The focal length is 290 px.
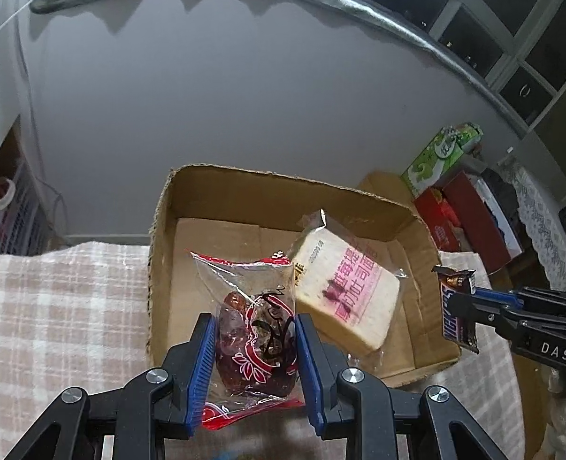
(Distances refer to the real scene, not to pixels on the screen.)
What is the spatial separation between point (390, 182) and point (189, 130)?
2.098ft

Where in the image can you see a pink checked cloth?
[3, 309]

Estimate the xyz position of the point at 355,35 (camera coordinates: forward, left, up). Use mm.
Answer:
(485, -157, 399)

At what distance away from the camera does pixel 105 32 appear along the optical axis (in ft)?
1.15

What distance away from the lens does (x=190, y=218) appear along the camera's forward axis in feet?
0.82

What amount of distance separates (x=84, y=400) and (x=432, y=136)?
3.183 feet

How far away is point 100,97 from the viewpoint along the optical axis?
0.46m

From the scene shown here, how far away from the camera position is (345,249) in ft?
0.80

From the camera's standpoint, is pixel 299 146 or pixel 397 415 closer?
pixel 397 415

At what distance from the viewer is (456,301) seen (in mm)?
182

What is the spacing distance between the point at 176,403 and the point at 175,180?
0.17 meters

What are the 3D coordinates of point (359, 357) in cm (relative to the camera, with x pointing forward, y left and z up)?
(22.2, -6.7, -10.6)

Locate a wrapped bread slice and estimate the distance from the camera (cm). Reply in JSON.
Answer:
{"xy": [347, 291], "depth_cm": 22.8}

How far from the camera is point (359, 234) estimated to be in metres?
0.32

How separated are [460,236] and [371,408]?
0.87m

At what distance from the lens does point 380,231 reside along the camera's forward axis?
31.6 cm

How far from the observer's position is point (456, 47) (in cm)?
125.0

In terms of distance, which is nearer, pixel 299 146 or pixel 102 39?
pixel 102 39

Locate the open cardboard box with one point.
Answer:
(167, 226)

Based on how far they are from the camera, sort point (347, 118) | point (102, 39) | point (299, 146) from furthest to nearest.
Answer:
point (299, 146), point (347, 118), point (102, 39)
